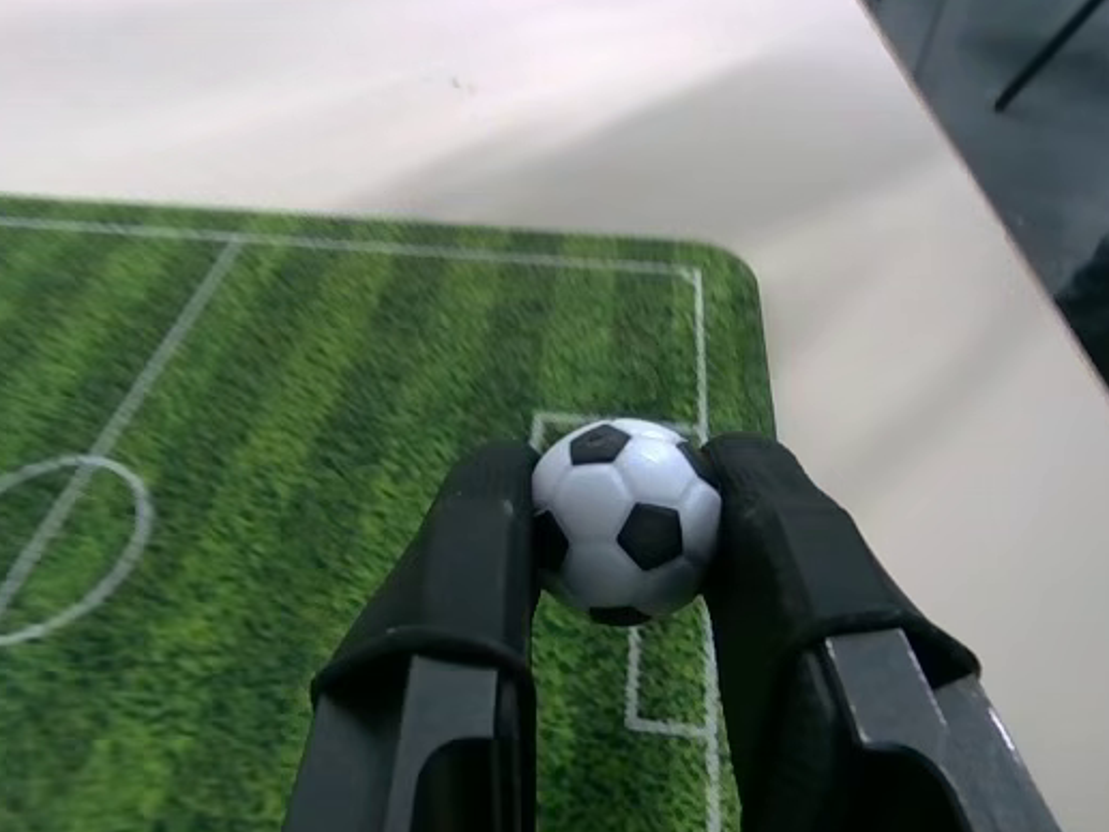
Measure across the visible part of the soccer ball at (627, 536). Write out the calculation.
Physical size ≈ 2.2 cm
Edges: (627, 419), (627, 625)
Apparent size = 625 - 419 = 206 px
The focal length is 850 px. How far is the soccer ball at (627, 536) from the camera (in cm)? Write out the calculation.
Distance = focal length · physical size / apparent size = 850 · 2.2 / 206 = 9.1 cm
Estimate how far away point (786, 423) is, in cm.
15.5
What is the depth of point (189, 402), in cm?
16.6
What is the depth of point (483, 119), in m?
0.255
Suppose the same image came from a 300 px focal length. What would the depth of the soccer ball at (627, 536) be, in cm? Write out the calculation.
Distance = focal length · physical size / apparent size = 300 · 2.2 / 206 = 3.2 cm
